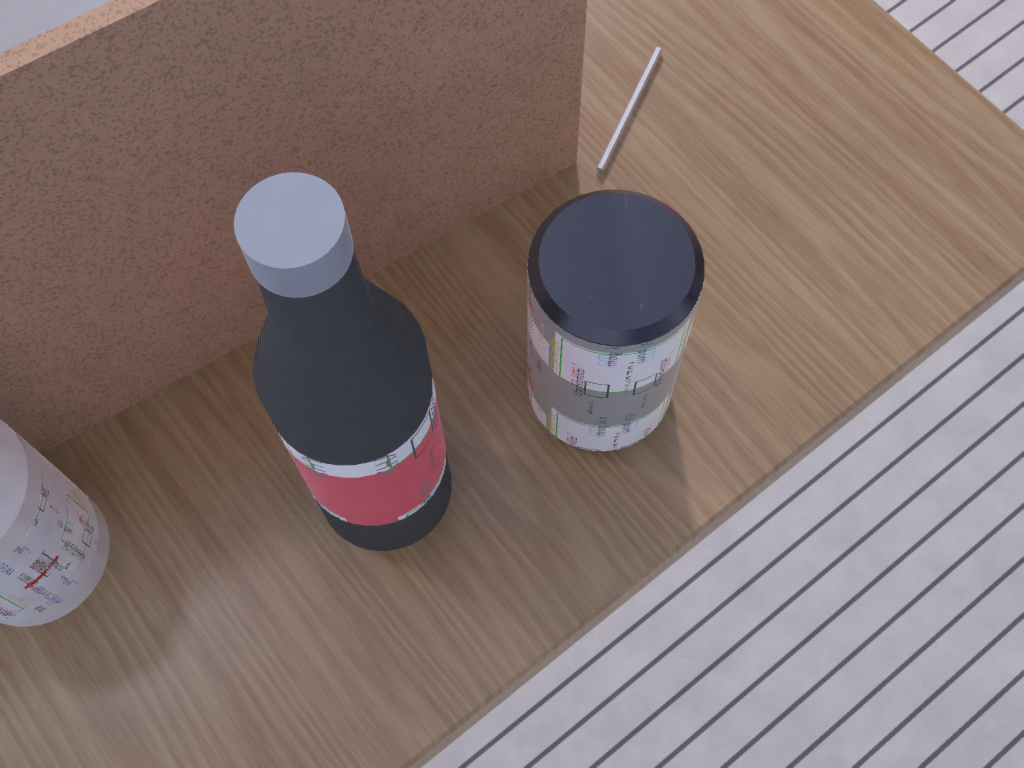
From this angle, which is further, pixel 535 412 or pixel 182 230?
pixel 535 412

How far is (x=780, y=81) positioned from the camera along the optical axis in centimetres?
61.5

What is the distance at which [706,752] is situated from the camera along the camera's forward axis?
123.6 centimetres

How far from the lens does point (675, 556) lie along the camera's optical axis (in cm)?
52.9

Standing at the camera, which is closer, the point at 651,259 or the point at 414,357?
the point at 414,357

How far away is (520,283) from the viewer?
0.571m

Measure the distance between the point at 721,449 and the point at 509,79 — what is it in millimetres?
189

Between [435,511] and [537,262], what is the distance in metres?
0.130

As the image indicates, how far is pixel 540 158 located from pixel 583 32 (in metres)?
0.081

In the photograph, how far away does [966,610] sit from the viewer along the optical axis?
1.291m

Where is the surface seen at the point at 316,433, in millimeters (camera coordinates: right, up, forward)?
(-65, -16, 390)

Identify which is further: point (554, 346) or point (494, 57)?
point (494, 57)

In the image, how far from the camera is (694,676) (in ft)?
4.156

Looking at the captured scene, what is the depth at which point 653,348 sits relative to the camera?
1.431 ft

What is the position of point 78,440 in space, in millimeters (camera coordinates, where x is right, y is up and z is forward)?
(-199, -26, 542)

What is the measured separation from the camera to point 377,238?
54.9 cm

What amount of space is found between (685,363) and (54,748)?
32.1 centimetres
